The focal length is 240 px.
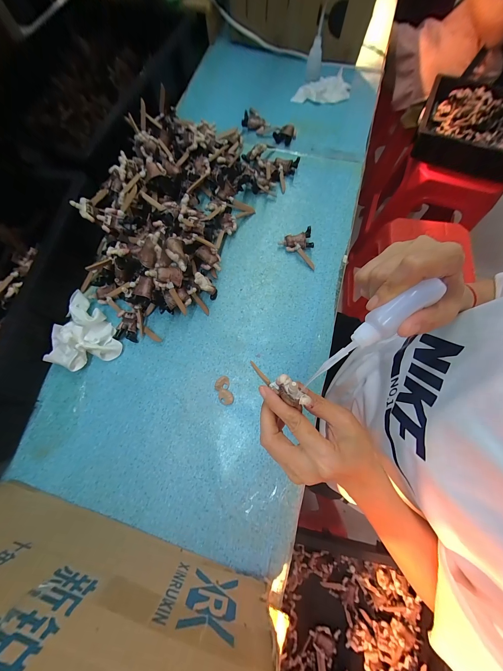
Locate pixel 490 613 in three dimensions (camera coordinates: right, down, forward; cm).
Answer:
(18.1, 21.0, 17.8)

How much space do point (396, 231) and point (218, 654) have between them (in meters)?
0.998

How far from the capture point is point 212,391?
0.359 m

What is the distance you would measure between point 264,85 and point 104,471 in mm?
964

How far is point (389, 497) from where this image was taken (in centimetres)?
23.3

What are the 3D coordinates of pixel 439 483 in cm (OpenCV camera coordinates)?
(15.8, 12.5, 19.8)

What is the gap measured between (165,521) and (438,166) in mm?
1170

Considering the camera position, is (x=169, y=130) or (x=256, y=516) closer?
(x=256, y=516)

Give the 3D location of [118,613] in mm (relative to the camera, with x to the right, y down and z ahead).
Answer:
(-107, 223, 189)

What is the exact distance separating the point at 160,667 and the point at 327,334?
1.221ft

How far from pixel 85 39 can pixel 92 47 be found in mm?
14

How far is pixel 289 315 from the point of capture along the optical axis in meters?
0.395

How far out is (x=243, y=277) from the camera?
414 mm

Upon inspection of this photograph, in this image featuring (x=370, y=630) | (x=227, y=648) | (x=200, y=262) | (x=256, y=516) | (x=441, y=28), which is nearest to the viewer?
(x=227, y=648)

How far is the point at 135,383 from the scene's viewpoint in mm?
362

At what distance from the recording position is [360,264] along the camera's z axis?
1121mm

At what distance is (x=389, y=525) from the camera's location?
235 millimetres

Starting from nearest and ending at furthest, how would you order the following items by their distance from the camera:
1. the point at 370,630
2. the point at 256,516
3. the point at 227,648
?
the point at 227,648, the point at 256,516, the point at 370,630

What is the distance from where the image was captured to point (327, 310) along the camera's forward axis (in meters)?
0.398

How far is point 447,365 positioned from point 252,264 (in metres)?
0.313

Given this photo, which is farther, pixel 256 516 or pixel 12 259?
pixel 12 259

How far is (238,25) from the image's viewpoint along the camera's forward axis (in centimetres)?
50.1

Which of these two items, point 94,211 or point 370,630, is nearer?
point 94,211
